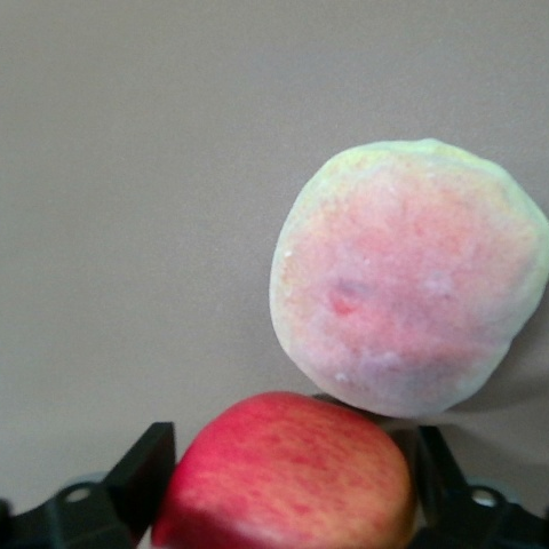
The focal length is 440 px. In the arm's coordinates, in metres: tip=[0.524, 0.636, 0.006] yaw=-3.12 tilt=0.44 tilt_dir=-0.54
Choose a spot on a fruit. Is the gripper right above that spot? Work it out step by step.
Fruit: pixel (288, 471)
Spot straight below the gripper: (299, 437)
Offset right in the image ~ 0.019 m, ignoring height (the point only appears left of the landing spot because of the viewpoint)
Offset up in the image ~ 0.004 m
Image right, in the arm's axes = (cos(yaw), sin(yaw)) = (cos(-3.12), sin(-3.12)) = (-1.000, -0.022)
Image up, in the arm's axes = (-sin(yaw), cos(yaw)) = (0.022, -1.000)
Move = offset right * image right + offset up * image up = 0.019 * (-1.000, -0.022) + 0.004 * (0.022, -1.000) = (-0.019, -0.004) m
New position = tip + move = (0.524, 0.636) + (-0.019, -0.004) = (0.505, 0.632) m
Distance to move = sqrt((-0.019)**2 + (-0.004)**2) = 0.019 m
Lined up (within 0.02 m)? 0.019 < 0.02, so yes
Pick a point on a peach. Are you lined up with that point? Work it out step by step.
Peach: pixel (413, 256)
Spot straight below the gripper: (299, 437)
Offset right in the image ~ 0.055 m
Offset up in the image ~ 0.056 m
Image right, in the arm's axes = (cos(yaw), sin(yaw)) = (cos(-3.12), sin(-3.12)) = (-1.000, -0.022)
Image up, in the arm's axes = (-sin(yaw), cos(yaw)) = (0.022, -1.000)
Move = offset right * image right + offset up * image up = 0.055 * (-1.000, -0.022) + 0.056 * (0.022, -1.000) = (-0.054, -0.057) m
New position = tip + move = (0.524, 0.636) + (-0.054, -0.057) = (0.470, 0.579) m
Distance to move = sqrt((-0.054)**2 + (-0.057)**2) = 0.079 m
Lined up (within 0.02 m)? 0.079 >= 0.02, so no
